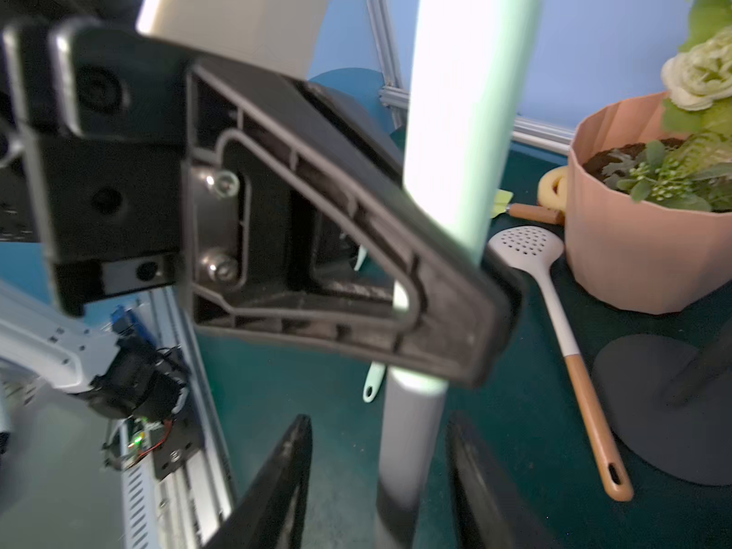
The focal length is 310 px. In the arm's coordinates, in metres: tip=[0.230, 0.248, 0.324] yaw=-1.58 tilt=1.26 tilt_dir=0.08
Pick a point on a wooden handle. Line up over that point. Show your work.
Wooden handle: at (611, 470)
Going straight down, the gripper lands at: (452, 538)
Error right in the image ~ 0.163 m
Error up in the image ~ 0.044 m
Image right, in the arm's axes = (cos(yaw), sin(yaw)) = (cos(-1.58), sin(-1.58)) = (-0.009, -1.000)
Image up, in the arm's axes = (-sin(yaw), cos(yaw)) = (1.000, -0.009)
Move = error right * image right + error up * image up = 0.163 * (-0.009, -1.000) + 0.044 * (1.000, -0.009) = (0.043, -0.163) m
New position = tip + move = (0.230, 0.248) + (0.043, -0.163) = (0.273, 0.085) m
Distance to move = sqrt(0.043**2 + (-0.163)**2) = 0.169 m
Lined up before the move (within 0.02 m)? 0.169 >= 0.02, so no
